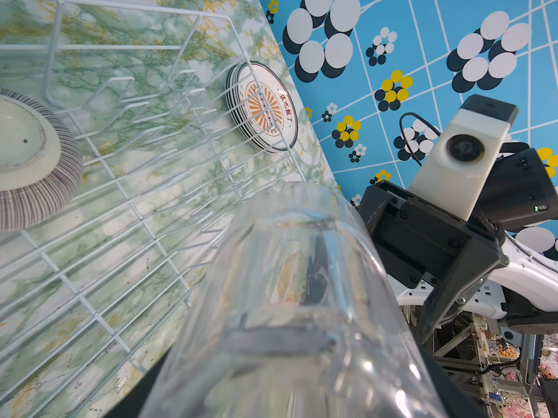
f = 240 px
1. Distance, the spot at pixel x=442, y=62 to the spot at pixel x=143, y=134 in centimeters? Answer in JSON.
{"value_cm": 64.1}
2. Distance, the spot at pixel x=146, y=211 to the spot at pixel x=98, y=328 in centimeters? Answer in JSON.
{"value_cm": 12.4}
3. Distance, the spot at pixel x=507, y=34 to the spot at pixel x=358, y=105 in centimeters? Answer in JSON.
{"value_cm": 33.1}
